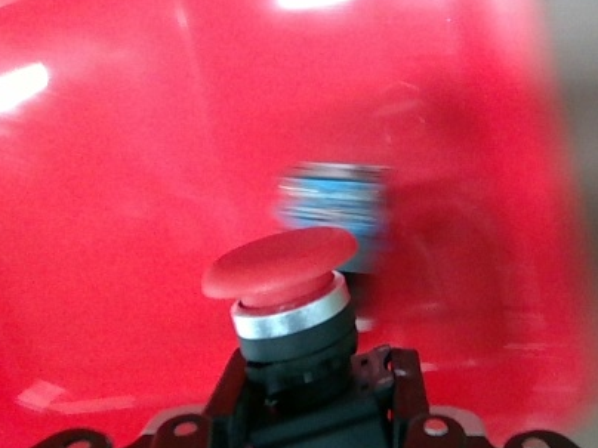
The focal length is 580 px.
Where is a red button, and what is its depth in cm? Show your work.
Location: (279, 265)
Edge pixels: (204, 274), (352, 254)
Size in the image = sqrt((352 - 204)^2 + (274 - 254)^2) = 149 px
Actual size: about 3.9 cm
Distance = focal length * actual size / size in the image = 580 * 3.9 / 149 = 15.2 cm
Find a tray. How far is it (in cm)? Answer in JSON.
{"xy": [104, 129], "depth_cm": 26.9}
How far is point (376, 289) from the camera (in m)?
0.26
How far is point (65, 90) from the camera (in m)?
0.27
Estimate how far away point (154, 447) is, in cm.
11.0
